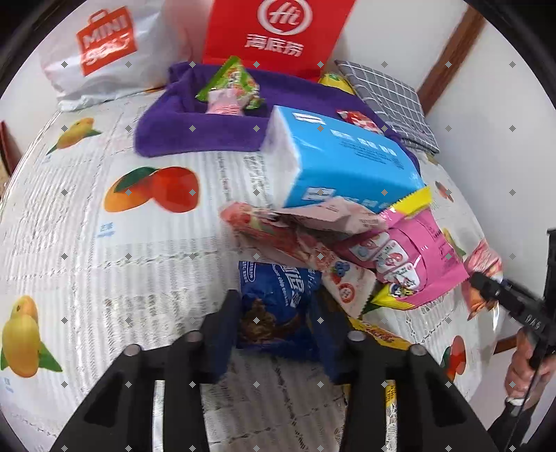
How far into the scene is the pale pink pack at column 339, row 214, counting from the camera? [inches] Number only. 4.8
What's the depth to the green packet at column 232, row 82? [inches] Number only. 8.0
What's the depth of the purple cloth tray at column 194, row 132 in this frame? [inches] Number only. 6.5
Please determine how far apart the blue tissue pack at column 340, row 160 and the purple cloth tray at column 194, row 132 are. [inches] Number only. 5.0
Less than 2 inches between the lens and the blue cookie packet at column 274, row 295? no
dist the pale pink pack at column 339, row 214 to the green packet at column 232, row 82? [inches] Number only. 8.5
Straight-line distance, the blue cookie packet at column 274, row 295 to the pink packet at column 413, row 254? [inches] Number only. 3.6
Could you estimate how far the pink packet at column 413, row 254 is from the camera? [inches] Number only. 4.6
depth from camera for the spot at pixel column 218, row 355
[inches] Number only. 2.7
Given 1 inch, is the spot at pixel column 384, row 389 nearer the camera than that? no
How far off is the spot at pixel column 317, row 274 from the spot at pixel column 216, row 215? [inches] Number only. 3.3
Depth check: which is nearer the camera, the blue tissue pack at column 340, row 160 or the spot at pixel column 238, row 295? spot at pixel column 238, row 295
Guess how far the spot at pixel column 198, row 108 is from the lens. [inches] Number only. 8.0
